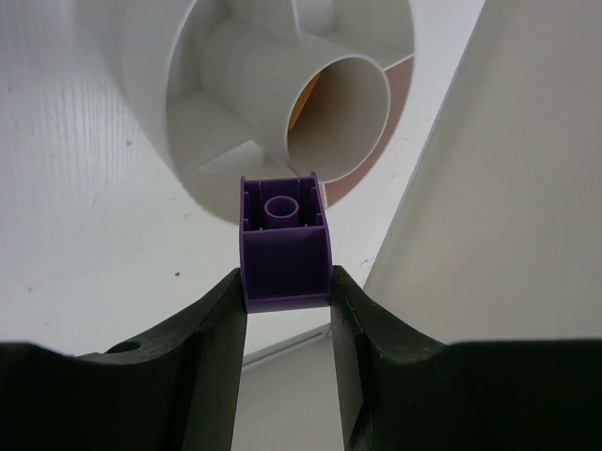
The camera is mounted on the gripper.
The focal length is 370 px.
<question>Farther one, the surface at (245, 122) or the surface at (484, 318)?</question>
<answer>I'd go with the surface at (484, 318).</answer>
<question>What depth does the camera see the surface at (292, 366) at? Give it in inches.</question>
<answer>22.5in.</answer>
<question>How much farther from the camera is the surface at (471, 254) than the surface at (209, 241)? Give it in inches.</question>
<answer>Around 4.9in, I think.</answer>
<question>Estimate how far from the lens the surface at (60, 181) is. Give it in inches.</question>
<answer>9.0in, roughly.</answer>
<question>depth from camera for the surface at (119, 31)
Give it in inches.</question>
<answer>I'd say 8.0in.</answer>
